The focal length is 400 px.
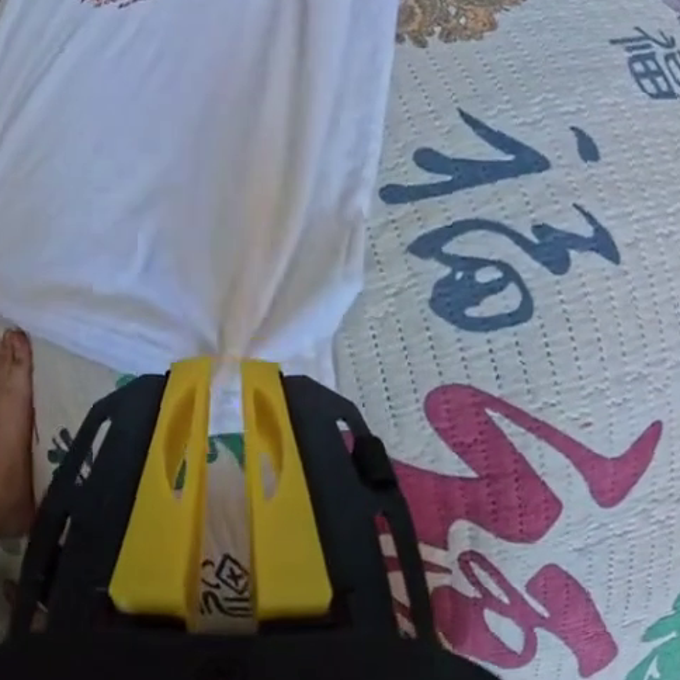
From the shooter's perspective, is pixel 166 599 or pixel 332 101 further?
pixel 332 101

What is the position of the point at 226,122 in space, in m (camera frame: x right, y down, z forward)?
(-0.063, -0.138, 0.224)

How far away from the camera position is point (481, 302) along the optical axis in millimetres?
191

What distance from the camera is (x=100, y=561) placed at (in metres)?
0.052

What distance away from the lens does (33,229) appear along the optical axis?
0.271m

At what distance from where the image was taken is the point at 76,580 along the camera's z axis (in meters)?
0.048

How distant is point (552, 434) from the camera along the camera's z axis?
0.182m

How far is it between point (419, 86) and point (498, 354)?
0.474 feet

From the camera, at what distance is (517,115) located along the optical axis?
0.187m

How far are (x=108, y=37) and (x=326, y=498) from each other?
39.6 cm

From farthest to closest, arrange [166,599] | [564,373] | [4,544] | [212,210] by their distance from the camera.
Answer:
[4,544], [212,210], [564,373], [166,599]

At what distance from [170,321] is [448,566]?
216 millimetres

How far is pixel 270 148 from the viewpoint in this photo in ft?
0.711

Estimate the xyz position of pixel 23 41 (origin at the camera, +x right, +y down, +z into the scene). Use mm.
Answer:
(-337, -376, 291)

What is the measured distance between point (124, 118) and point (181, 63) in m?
0.061

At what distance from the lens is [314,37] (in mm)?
209

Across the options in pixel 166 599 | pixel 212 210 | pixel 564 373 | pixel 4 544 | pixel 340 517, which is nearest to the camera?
pixel 166 599

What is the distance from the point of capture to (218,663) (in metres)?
0.041

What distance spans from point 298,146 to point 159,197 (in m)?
0.100

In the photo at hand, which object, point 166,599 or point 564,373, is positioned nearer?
point 166,599

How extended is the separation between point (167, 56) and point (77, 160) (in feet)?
0.366

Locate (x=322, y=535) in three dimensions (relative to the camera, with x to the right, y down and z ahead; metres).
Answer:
(-0.002, 0.036, 0.068)

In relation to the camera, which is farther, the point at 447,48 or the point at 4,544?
the point at 4,544
